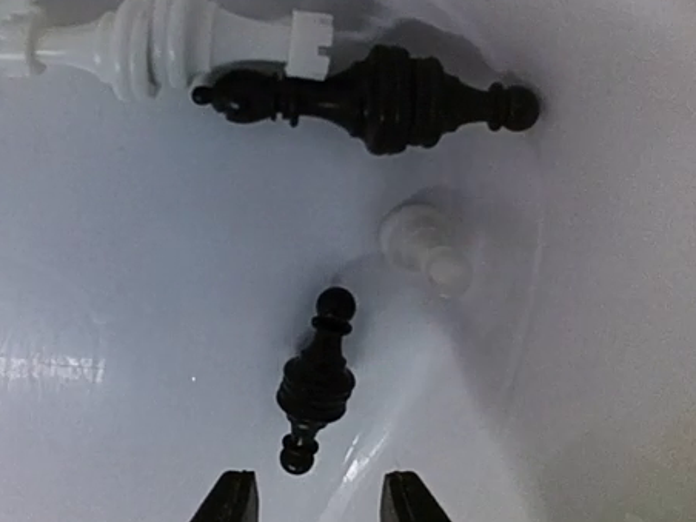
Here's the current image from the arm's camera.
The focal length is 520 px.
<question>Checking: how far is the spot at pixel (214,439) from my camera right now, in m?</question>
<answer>0.122</answer>
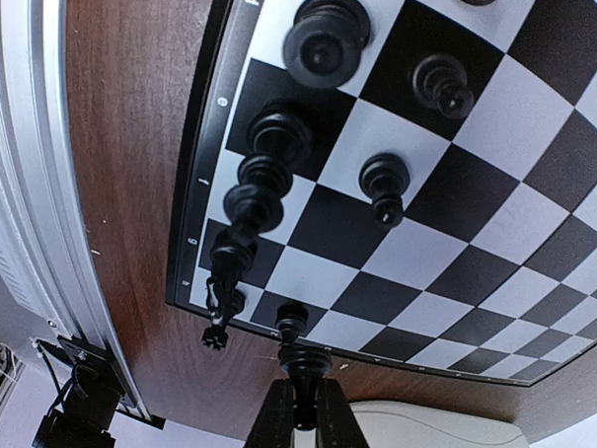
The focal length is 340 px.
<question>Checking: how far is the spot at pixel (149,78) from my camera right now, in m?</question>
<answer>0.104</answer>
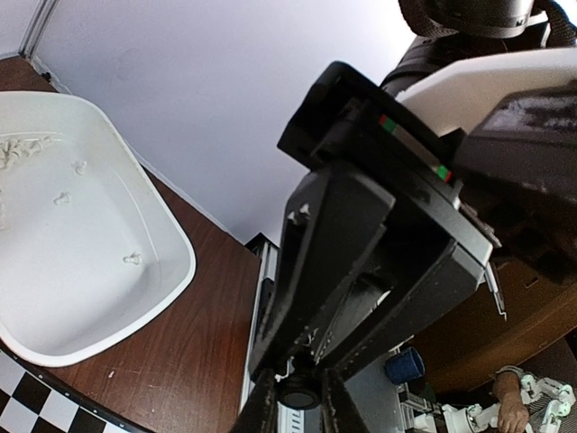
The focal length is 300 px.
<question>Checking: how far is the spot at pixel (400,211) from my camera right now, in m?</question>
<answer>0.086</answer>
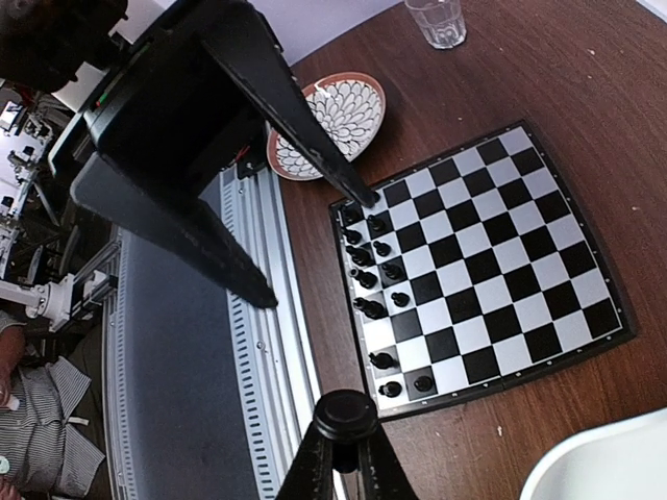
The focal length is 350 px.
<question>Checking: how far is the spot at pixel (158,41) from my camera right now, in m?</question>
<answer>0.102</answer>
